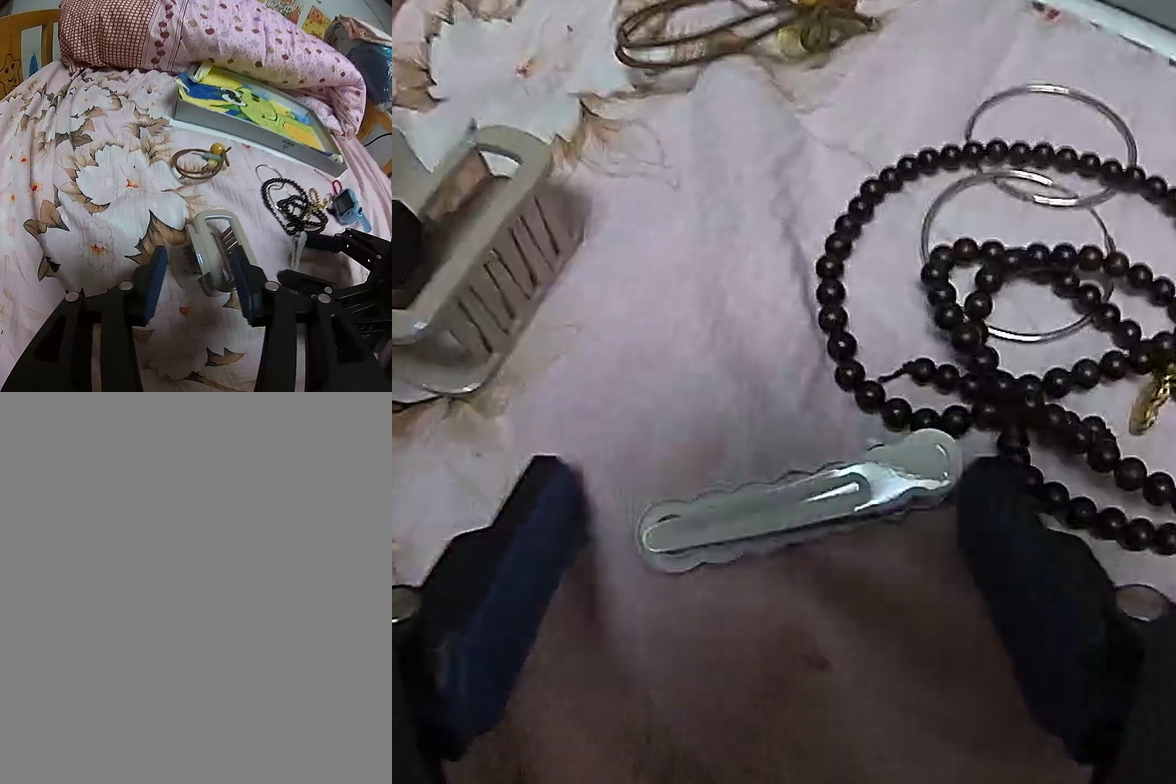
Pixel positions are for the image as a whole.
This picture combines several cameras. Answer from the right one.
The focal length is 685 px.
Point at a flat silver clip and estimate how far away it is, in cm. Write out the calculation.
Position in the image: (796, 502)
Edge pixels: (637, 544), (963, 455)
Size in the image = sqrt((963 - 637)^2 + (544 - 455)^2) = 338 px
Actual size: about 5.9 cm
Distance = focal length * actual size / size in the image = 685 * 5.9 / 338 = 12.0 cm
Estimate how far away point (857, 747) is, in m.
0.089
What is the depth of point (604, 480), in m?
0.123
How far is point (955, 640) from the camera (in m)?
0.097
